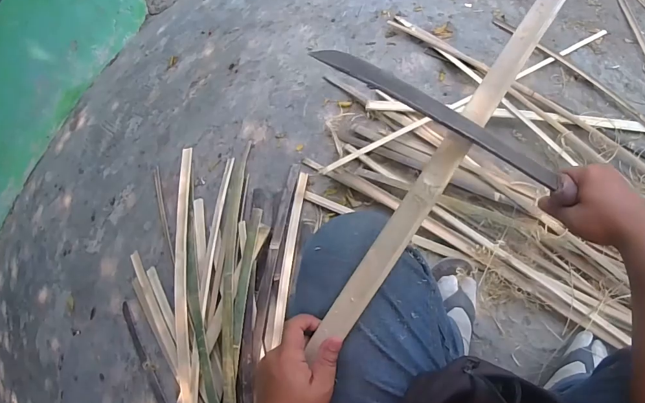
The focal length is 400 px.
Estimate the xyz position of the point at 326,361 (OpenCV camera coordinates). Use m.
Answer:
(-0.001, 0.164, 0.390)

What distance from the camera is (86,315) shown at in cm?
99.3

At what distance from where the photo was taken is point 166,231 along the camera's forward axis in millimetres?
1000

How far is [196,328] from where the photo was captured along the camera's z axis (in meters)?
0.833

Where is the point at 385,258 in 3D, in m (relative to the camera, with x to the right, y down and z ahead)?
(0.063, 0.057, 0.396)

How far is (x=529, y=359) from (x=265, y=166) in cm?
75.5

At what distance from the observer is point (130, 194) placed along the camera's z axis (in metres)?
1.118

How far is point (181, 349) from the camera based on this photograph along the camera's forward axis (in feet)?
2.681

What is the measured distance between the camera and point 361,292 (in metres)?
0.403

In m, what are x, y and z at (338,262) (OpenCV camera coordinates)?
(0.017, 0.065, 0.430)

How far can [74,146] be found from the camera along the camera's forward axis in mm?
1291

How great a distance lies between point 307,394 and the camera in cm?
37.0

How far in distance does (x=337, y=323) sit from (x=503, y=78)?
0.317 m

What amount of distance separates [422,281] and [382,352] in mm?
97

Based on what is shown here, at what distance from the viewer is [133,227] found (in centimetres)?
106.9
